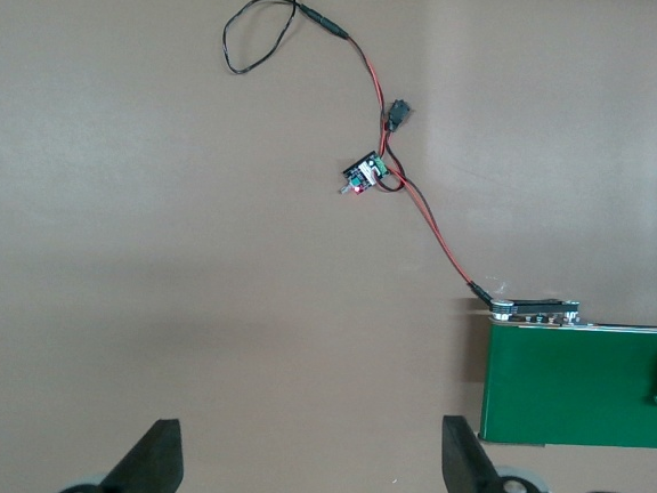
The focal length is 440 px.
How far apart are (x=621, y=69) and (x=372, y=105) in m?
0.323

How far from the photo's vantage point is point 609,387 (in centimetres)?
52.5

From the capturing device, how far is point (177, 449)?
0.480 ft

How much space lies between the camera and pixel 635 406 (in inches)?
20.72

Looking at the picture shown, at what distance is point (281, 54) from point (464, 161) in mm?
271

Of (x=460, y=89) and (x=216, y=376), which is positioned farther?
(x=216, y=376)

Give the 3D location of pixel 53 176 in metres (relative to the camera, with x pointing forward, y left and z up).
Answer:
(0.581, 0.355, 0.090)

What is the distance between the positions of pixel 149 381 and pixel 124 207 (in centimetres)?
23.8

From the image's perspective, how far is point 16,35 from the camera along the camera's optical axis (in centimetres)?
56.5

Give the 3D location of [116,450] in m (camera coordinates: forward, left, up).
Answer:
(0.613, 0.296, -0.285)

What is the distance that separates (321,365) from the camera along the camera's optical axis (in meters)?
0.600

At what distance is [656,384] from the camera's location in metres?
0.524

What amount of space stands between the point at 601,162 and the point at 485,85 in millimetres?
185

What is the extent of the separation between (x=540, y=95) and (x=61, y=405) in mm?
764

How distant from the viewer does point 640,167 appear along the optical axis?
56.9cm

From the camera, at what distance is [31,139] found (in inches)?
22.69

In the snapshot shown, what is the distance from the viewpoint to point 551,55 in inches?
21.97

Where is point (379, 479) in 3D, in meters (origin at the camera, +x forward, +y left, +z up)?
(0.614, -0.072, -0.332)
